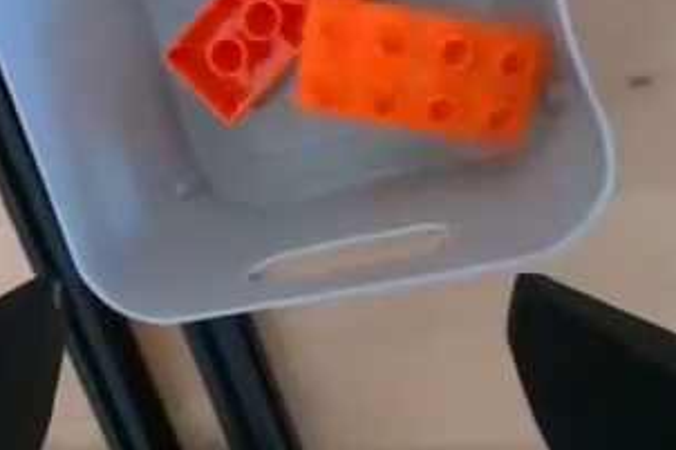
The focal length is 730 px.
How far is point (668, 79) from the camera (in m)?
0.209
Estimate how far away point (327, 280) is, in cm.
18.4
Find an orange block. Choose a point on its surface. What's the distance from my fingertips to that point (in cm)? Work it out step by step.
Where the fingertips would meet: at (303, 308), depth ≈ 11.0 cm
Orange block: at (417, 70), depth ≈ 20.2 cm
Ahead = object depth − fingertip depth = 20.2 − 11.0 = 9.2 cm
Right of the fingertips ≈ 4.0 cm
Down from the fingertips ≈ -5.0 cm
Distance = √(ahead² + right² + down²) = √(9.2² + 4.0² + (-5.0)²) = 11.2 cm
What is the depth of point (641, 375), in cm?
8.0
